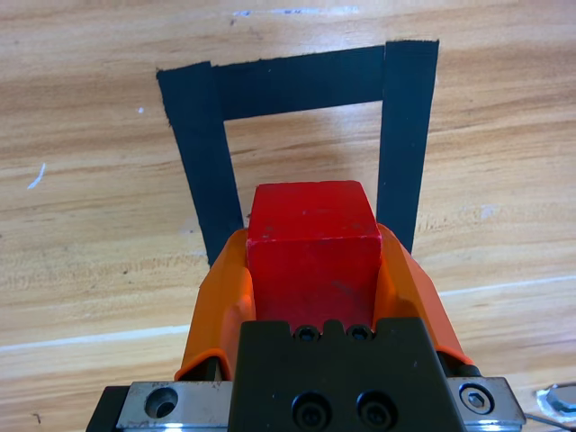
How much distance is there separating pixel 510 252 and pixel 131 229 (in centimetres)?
19.1

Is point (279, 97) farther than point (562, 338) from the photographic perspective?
No

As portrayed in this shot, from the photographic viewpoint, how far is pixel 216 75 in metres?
0.128

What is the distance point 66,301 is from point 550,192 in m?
0.245

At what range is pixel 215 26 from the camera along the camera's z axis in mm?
119

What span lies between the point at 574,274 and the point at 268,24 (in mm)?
211

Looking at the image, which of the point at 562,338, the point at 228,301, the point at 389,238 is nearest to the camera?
the point at 228,301

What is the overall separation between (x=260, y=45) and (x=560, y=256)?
0.191m

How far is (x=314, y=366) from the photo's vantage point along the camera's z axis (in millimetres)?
70

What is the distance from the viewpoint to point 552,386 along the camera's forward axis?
0.262m

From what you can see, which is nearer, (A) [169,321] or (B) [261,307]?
(B) [261,307]

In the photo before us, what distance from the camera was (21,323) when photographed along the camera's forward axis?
0.185 metres

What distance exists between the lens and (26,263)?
165 mm

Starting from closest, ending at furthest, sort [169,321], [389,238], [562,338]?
[389,238] → [169,321] → [562,338]

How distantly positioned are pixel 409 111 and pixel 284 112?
5.0 cm

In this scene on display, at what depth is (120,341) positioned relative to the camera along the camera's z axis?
19.9 cm

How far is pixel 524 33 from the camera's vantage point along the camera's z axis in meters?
0.128

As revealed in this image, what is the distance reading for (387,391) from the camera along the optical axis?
0.065 metres

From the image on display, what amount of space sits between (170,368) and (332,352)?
0.176m

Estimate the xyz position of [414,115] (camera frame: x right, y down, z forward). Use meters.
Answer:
(0.051, -0.042, 0.142)

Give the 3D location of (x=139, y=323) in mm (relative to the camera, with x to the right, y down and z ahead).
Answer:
(-80, 57, 193)

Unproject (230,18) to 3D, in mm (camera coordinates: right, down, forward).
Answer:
(-19, -68, 118)

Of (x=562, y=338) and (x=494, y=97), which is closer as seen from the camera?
(x=494, y=97)
